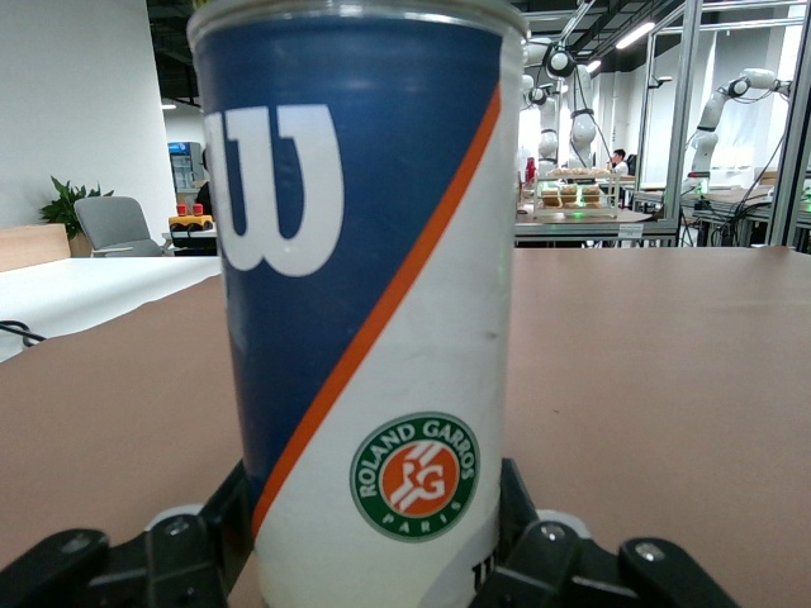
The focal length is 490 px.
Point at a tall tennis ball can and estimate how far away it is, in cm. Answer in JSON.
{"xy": [361, 117], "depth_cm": 8.5}
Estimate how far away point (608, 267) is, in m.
0.890
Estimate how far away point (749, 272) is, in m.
0.818
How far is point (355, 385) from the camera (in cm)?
9.8
